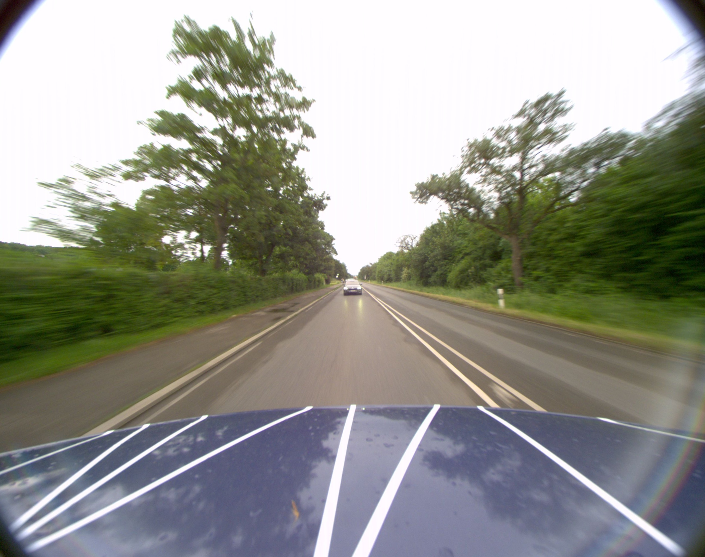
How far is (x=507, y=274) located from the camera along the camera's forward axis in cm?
1683

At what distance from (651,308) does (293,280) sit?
2415 cm

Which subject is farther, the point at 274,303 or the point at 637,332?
the point at 274,303

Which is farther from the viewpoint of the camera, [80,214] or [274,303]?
[274,303]

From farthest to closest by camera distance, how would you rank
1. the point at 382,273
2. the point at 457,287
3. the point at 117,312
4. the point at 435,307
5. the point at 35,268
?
the point at 382,273 → the point at 457,287 → the point at 435,307 → the point at 117,312 → the point at 35,268

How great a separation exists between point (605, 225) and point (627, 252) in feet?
5.28

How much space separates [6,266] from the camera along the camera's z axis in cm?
488

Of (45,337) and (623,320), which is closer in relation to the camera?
(45,337)

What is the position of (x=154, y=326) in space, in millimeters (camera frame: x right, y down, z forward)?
(-6138, 1395, 7603)

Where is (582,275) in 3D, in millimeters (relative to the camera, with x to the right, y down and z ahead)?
(10669, -287, 11553)

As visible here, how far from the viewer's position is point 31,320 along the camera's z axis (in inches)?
191

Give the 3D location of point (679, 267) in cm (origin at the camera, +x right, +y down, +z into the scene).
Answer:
(1060, -44, 807)

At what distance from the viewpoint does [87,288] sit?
6009mm

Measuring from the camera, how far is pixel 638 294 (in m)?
9.40

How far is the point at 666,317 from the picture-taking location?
24.1 feet

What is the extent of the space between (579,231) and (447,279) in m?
14.6

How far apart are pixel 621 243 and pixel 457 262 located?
55.4ft

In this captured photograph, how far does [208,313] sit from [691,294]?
1837 centimetres

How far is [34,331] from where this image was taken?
479cm

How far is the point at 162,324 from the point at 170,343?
2.05 meters

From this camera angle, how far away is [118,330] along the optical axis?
6.71 metres

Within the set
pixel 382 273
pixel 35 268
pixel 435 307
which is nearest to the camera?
pixel 35 268

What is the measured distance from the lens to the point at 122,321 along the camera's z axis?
268 inches
